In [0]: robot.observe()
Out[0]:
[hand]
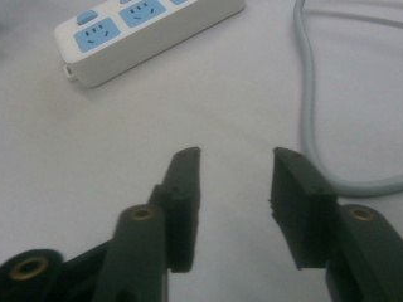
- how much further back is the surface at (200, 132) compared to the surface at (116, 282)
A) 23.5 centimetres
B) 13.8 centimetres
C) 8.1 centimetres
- B
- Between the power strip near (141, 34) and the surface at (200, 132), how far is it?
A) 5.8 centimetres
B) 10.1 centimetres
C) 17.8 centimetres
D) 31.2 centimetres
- B
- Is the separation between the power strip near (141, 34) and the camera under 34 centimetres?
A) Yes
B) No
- A
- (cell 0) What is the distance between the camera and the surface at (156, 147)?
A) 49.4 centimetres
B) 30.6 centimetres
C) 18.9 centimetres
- C
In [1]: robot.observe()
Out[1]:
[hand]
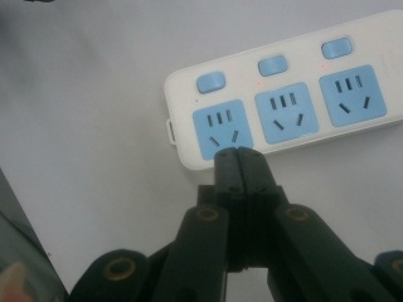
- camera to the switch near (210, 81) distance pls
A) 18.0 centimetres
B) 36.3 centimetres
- A
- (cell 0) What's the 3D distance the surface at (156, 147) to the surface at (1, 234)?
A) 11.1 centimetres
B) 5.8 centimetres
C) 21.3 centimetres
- A
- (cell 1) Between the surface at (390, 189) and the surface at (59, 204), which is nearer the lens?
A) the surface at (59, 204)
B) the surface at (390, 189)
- B
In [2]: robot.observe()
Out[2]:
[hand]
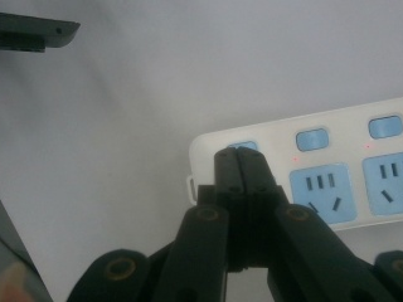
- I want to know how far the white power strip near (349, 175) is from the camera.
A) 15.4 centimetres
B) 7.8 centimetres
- A
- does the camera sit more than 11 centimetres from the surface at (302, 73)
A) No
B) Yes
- B
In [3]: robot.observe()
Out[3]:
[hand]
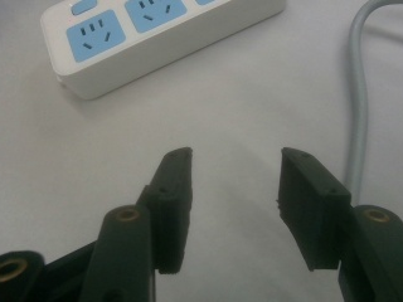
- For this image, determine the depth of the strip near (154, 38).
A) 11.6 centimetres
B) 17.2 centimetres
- B
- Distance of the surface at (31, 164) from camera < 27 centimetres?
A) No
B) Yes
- B
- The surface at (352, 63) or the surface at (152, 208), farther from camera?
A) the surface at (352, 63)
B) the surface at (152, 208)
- A
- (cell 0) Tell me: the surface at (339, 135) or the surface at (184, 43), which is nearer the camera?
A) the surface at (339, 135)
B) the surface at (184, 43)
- A
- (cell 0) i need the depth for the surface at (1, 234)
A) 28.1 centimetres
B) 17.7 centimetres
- B
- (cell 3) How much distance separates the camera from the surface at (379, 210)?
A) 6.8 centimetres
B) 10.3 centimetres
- A
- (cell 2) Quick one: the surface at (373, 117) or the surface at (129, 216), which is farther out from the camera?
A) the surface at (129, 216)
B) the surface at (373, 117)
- A
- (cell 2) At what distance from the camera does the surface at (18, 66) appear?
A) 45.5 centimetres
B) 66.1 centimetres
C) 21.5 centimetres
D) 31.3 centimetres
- C
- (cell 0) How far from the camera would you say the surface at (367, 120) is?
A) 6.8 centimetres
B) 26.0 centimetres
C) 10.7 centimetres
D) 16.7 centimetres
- D
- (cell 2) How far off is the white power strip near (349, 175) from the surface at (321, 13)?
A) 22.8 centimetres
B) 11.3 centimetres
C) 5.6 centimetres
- B
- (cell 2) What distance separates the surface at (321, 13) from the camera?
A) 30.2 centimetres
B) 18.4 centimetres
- B
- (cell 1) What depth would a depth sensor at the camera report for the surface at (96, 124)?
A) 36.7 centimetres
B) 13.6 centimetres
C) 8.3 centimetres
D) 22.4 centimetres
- D
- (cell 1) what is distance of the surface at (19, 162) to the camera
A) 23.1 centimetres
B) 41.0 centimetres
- A
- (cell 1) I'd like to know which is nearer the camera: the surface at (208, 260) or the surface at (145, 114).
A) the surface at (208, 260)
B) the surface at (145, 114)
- A
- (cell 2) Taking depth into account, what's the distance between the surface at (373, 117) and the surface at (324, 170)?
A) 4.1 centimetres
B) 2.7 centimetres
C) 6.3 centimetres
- A
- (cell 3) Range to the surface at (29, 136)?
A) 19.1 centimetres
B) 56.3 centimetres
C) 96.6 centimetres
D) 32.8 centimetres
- A
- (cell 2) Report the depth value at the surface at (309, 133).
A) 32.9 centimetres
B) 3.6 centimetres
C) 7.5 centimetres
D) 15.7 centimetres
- D
